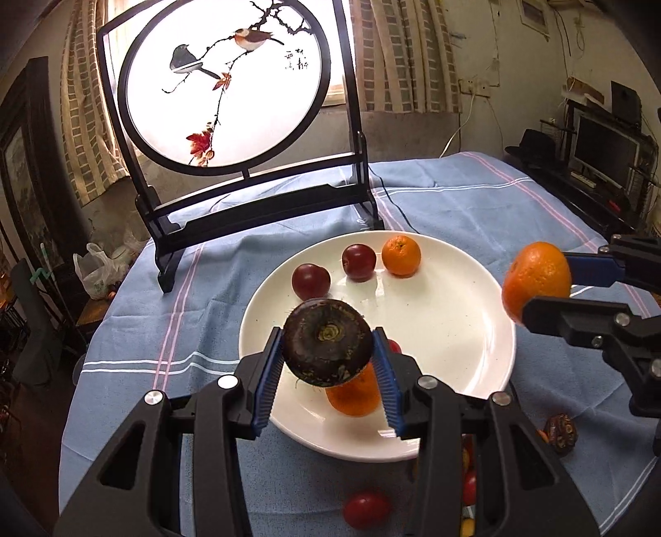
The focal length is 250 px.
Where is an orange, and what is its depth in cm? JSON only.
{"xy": [400, 254], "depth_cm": 26.6}
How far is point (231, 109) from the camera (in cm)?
27.3
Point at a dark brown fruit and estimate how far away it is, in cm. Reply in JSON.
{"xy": [326, 338], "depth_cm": 10.8}
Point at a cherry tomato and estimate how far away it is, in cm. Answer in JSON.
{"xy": [310, 280], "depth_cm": 25.8}
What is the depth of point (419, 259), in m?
0.274
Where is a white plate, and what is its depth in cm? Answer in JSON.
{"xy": [446, 317], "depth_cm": 23.2}
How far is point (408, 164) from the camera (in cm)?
55.7
